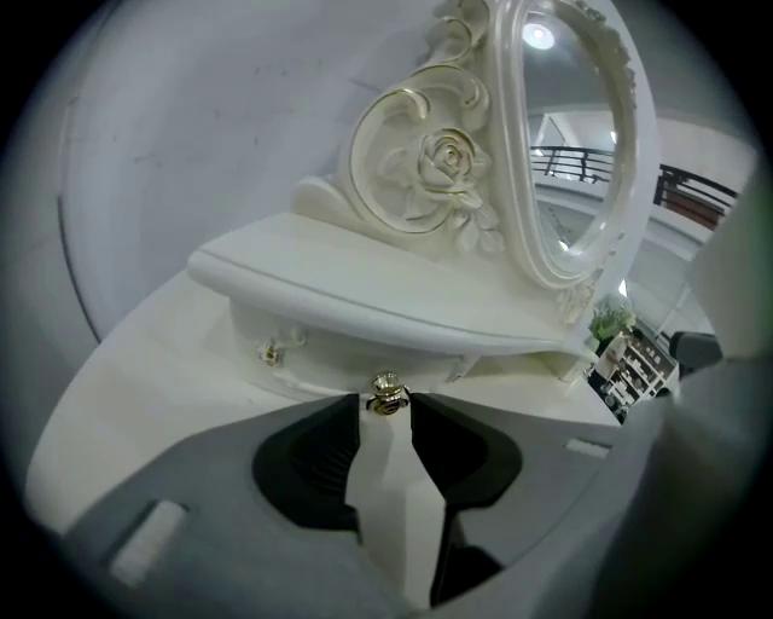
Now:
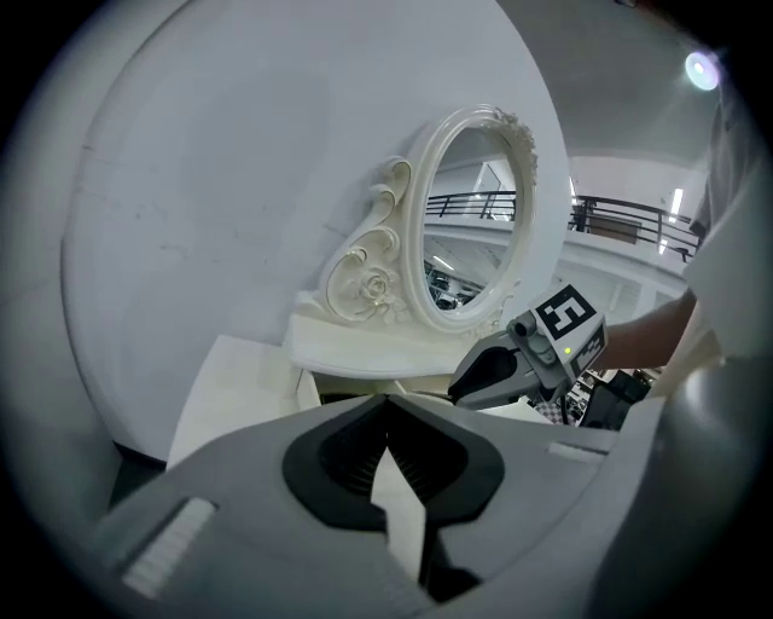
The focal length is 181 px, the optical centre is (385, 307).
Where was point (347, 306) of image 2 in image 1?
[391, 203]
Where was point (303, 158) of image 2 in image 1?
out of view
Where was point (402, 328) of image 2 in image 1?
[486, 264]
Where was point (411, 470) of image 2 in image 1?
on the gripper
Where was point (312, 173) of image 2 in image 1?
[332, 27]
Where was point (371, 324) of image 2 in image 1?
[436, 247]
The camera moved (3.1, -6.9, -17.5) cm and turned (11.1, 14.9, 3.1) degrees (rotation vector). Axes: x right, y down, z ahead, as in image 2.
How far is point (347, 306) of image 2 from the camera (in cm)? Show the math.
In image 1: (391, 203)
Lens distortion: too large to triangulate
Estimated depth ≈ 35.2 cm
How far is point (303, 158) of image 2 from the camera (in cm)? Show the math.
In image 1: out of view, so can't triangulate
Estimated depth ≈ 26.6 cm
